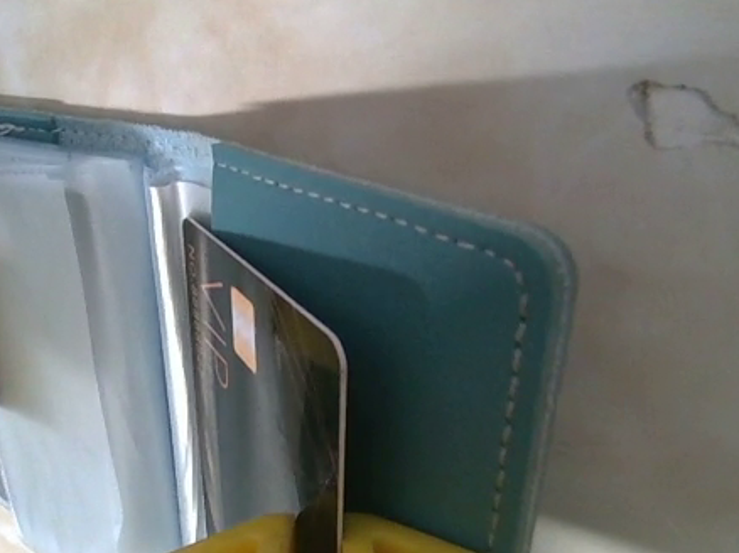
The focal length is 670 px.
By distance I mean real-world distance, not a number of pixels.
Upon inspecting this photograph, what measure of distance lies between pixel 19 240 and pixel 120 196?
1.18 inches

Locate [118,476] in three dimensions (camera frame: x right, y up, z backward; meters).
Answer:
(-0.050, -0.040, -0.126)

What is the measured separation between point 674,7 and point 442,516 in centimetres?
6.5

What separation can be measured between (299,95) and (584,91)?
40 mm

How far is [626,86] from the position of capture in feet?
0.257

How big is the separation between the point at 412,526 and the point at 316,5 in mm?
72

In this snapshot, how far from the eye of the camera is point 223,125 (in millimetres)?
105

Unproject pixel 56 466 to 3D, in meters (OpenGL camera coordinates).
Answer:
(-0.069, -0.042, -0.139)

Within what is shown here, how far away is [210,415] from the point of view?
4.13 inches

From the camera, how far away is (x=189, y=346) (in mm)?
107

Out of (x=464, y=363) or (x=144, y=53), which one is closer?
(x=464, y=363)

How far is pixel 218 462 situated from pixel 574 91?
0.249ft

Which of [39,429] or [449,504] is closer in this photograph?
[449,504]

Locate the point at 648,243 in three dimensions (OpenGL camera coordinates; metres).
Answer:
(0.033, 0.004, -0.083)

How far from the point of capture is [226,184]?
0.093m

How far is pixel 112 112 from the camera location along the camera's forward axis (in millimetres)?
115

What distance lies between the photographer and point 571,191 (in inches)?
3.33

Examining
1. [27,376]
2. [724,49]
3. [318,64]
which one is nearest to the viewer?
[724,49]

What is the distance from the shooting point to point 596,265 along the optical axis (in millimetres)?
86

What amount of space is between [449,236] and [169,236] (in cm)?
5.0

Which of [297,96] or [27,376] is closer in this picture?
[297,96]

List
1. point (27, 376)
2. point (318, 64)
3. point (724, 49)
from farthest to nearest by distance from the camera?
point (27, 376) → point (318, 64) → point (724, 49)

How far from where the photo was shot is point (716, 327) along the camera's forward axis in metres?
0.082
